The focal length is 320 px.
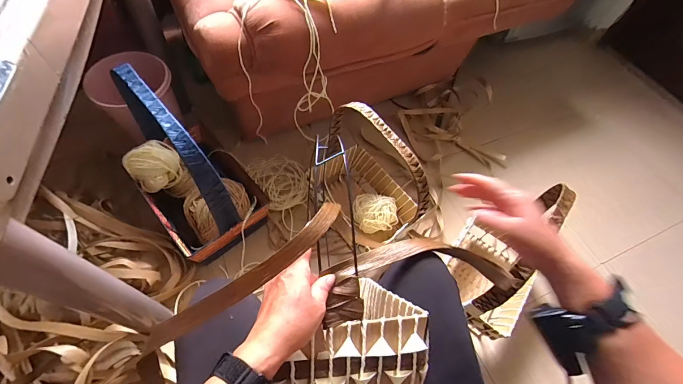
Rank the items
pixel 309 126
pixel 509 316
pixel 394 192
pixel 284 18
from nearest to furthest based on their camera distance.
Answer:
pixel 284 18
pixel 509 316
pixel 394 192
pixel 309 126

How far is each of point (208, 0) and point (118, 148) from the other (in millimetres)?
624

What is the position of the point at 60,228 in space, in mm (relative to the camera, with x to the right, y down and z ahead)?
(-835, 108, 945)

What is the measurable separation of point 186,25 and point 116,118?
1.482ft

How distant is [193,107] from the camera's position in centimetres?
125.6

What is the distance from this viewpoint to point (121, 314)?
69.0cm

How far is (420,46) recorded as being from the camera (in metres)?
1.05

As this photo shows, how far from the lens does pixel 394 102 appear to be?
149.5 cm

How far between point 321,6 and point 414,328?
2.619 feet

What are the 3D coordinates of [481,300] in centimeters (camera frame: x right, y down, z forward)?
(33.6, 26.1, 76.4)

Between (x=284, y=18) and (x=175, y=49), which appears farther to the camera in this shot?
(x=175, y=49)

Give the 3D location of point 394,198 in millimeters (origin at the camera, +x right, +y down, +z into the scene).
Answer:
(181, 22, 1078)

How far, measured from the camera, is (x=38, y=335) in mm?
810

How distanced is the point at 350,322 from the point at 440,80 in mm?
1352

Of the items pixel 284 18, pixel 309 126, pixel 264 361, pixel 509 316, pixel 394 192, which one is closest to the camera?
pixel 264 361

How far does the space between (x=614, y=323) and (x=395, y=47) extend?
0.90 meters

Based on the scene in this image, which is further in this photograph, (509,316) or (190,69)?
(190,69)

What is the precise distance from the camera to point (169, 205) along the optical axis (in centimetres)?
100.4

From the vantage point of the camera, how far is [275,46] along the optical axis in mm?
813

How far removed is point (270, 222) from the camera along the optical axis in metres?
1.07

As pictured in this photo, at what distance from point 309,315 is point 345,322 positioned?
9.0 cm

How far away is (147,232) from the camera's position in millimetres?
1019

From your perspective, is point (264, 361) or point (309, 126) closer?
point (264, 361)
